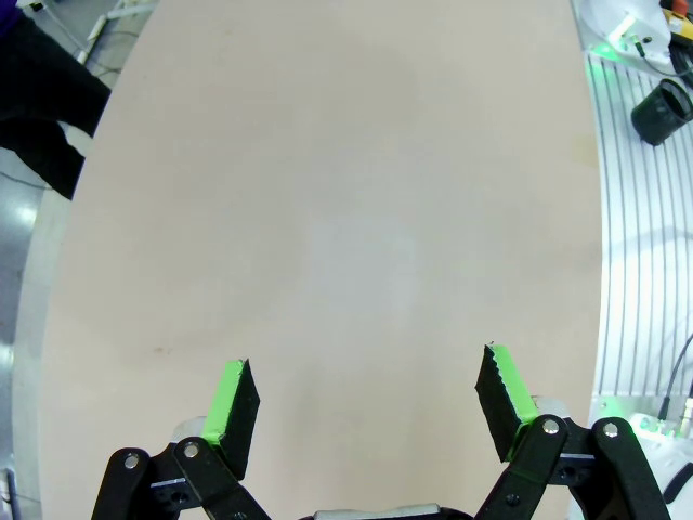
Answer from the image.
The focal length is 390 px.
Operator: Let me know the depth of pixel (540, 161). Measure in metres. Reply in plain English.
Robot: Seen from the camera, pixel (540, 161) lies at a depth of 0.373 m.
Operator: Let me know the depth of pixel (668, 320). Measure in metres. Reply in plain English.
Robot: Seen from the camera, pixel (668, 320) lies at a depth of 0.462 m.
Operator: Let me know the depth of pixel (50, 395). Measure in metres. Reply in plain English.
Robot: Seen from the camera, pixel (50, 395) lies at a depth of 0.352 m.
Operator: Let me know the depth of pixel (284, 78). Measure in metres. Reply in plain English.
Robot: Seen from the camera, pixel (284, 78) lies at a depth of 0.408 m.
Operator: Let me know the depth of pixel (488, 441). Measure in metres. Reply in plain English.
Robot: Seen from the camera, pixel (488, 441) lies at a depth of 0.324 m.
